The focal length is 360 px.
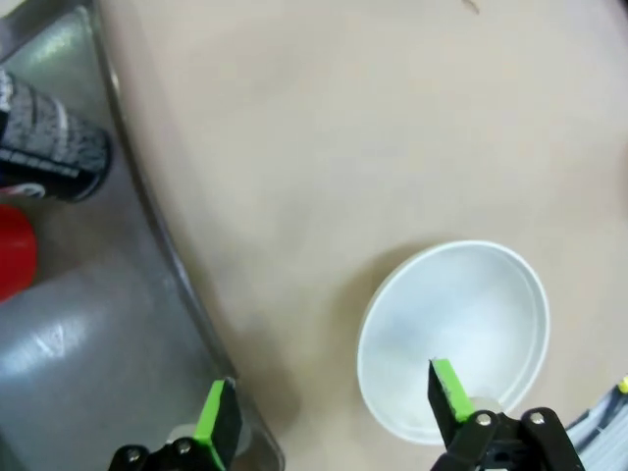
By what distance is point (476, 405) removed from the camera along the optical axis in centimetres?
9.7

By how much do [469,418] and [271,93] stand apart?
19.3 centimetres

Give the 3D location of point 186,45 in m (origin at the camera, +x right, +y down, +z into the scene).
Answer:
(-0.081, -0.125, 0.195)

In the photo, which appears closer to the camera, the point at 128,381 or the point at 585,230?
the point at 128,381

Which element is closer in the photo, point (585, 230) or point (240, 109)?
point (240, 109)

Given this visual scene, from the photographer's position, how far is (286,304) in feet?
0.68

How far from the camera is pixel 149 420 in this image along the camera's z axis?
0.20 m

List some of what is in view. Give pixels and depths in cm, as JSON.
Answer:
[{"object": "can", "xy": [49, 147], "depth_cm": 12.4}, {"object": "red cup", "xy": [12, 259], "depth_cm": 15.8}]

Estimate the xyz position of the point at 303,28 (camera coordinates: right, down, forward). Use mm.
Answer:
(-6, -135, 199)

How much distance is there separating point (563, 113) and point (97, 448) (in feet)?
1.44

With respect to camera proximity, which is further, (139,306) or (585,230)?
(585,230)

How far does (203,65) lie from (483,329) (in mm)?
248

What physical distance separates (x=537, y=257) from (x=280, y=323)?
0.18 meters

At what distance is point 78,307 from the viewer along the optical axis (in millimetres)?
194

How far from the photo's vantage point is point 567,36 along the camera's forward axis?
21.2 cm

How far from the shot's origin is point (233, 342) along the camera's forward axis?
0.21m

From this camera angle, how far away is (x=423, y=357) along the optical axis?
21.4 centimetres

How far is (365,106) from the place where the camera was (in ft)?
0.67
